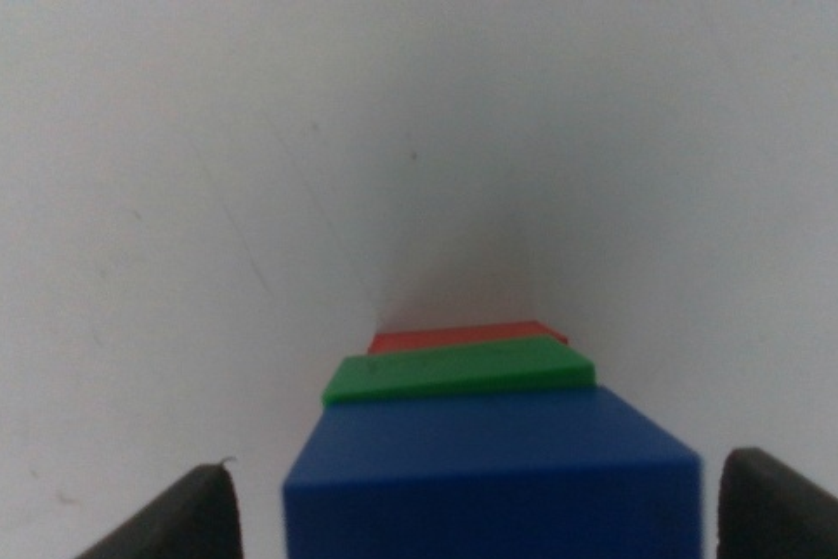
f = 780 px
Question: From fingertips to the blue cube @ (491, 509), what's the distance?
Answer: 4 mm

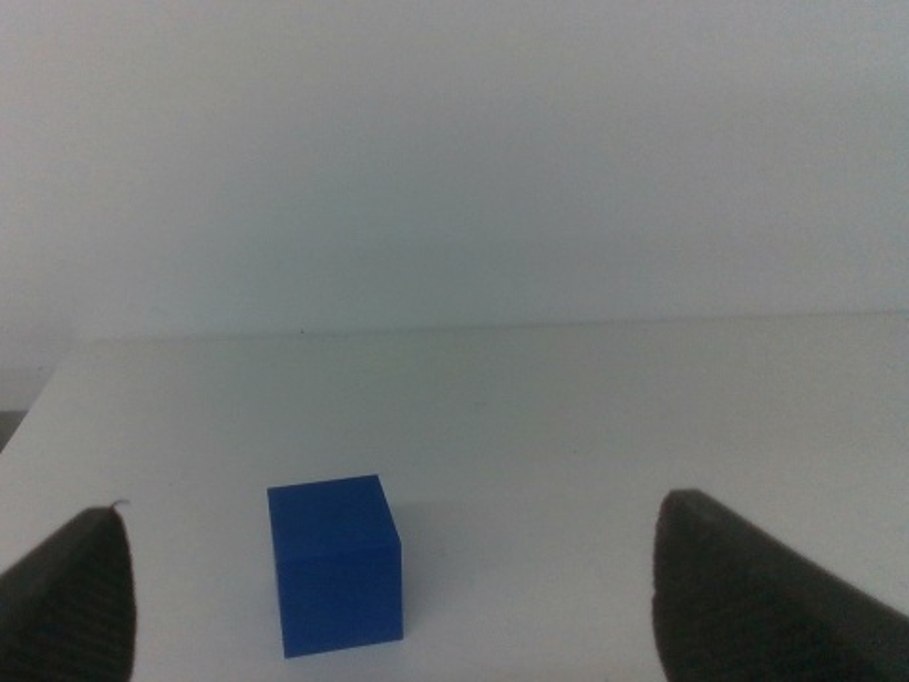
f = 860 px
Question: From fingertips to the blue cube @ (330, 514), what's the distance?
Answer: 232 mm

